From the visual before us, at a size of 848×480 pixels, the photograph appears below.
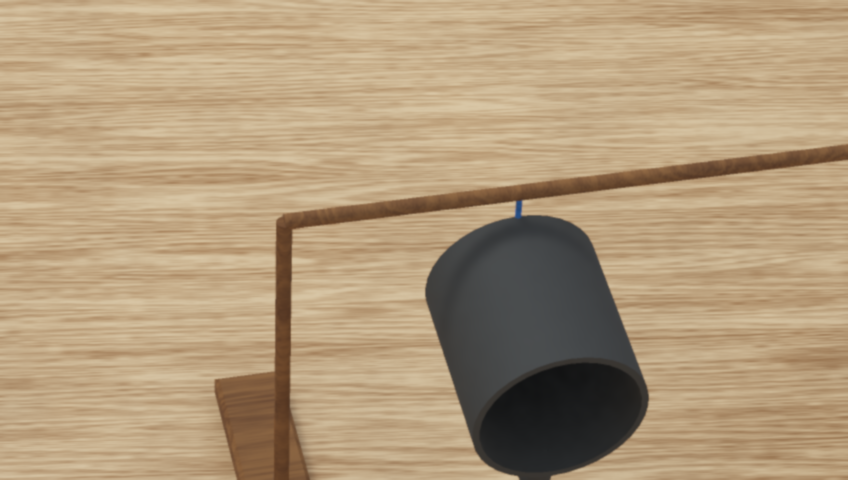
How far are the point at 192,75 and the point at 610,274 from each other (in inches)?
9.82

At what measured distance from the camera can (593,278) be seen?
124.6 centimetres

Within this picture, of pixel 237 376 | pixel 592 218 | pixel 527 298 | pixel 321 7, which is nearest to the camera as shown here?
pixel 527 298

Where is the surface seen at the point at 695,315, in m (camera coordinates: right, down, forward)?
(0.127, 0.035, 1.449)

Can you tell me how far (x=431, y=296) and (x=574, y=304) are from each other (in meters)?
0.069

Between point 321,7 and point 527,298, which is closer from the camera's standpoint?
point 527,298

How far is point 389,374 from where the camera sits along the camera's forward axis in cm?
141.1

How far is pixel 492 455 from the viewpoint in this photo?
124.4 centimetres

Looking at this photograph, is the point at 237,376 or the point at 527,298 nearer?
the point at 527,298

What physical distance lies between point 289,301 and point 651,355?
0.781 ft

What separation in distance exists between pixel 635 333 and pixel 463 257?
8.21 inches

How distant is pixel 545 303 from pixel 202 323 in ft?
0.846

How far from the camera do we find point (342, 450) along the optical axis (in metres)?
1.374

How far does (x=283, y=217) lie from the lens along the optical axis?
1.228m

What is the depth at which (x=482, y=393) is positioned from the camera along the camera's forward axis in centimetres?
121.5

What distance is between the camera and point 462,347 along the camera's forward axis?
1234 millimetres

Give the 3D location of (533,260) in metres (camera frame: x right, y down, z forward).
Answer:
(0.044, 0.008, 1.238)

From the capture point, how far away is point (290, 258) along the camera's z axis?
1238mm

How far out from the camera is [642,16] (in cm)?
161.7

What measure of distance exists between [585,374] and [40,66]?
16.36 inches

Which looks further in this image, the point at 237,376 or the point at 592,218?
the point at 592,218

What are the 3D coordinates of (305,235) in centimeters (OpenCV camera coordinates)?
(-5.7, -0.2, 148.0)

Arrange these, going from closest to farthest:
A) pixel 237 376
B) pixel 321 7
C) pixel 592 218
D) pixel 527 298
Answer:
pixel 527 298, pixel 237 376, pixel 592 218, pixel 321 7
